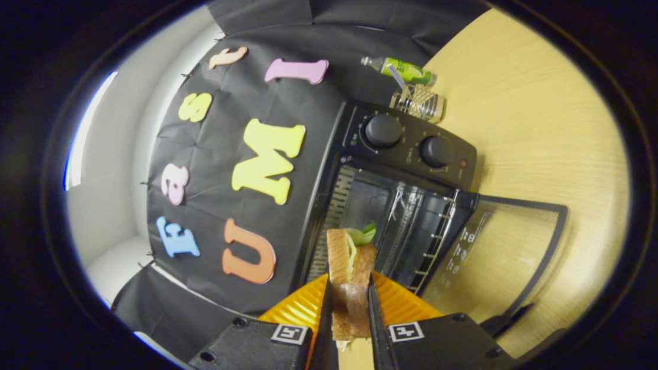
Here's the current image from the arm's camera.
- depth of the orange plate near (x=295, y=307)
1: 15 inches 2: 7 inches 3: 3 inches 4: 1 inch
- 3: 3 inches
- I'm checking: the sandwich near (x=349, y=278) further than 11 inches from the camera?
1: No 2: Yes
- 1: No
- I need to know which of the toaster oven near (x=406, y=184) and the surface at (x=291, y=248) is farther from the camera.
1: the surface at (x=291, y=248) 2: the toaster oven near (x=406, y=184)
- 1: the surface at (x=291, y=248)
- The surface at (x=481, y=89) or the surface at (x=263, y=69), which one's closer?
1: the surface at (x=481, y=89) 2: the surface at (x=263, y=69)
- 1: the surface at (x=481, y=89)
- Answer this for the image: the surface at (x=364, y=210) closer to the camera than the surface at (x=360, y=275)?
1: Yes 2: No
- 2: No
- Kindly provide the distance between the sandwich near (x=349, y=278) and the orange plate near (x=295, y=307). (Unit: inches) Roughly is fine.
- 2 inches
